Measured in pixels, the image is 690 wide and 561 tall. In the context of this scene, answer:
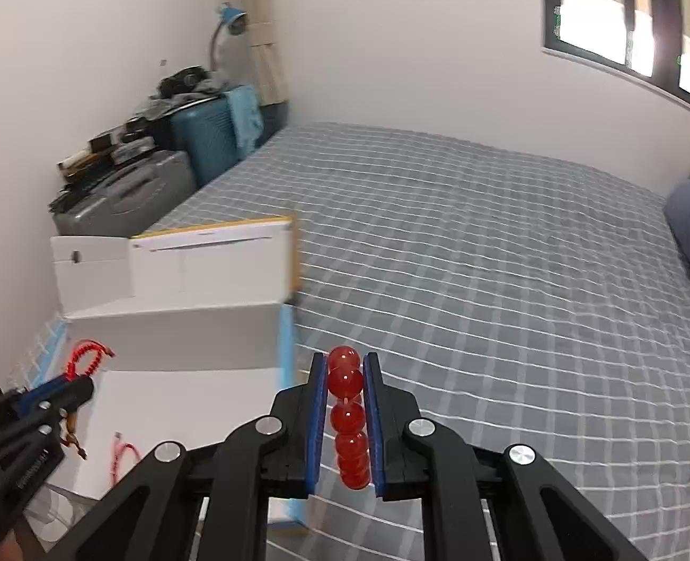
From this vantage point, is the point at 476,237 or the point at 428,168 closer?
the point at 476,237

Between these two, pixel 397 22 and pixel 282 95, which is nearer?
pixel 397 22

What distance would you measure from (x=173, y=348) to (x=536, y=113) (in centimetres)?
117.0

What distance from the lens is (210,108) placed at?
2.984ft

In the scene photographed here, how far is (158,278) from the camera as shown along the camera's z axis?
55.2 centimetres

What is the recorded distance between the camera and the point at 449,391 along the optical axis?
0.39 m

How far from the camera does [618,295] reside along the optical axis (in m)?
0.50

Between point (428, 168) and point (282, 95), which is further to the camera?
point (282, 95)

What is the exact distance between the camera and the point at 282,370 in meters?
0.29

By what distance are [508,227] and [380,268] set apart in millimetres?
346

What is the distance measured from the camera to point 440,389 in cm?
38.8

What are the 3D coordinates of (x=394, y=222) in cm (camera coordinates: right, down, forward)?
(11.1, -13.0, 72.6)

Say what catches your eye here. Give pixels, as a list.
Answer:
- red bead bracelet [346, 381]

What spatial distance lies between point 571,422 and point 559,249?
0.44 metres

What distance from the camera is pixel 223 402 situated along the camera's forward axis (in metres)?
0.38

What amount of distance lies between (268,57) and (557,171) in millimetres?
1084

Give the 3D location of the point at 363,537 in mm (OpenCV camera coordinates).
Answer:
(18, 259, 253)

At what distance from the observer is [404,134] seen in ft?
3.44
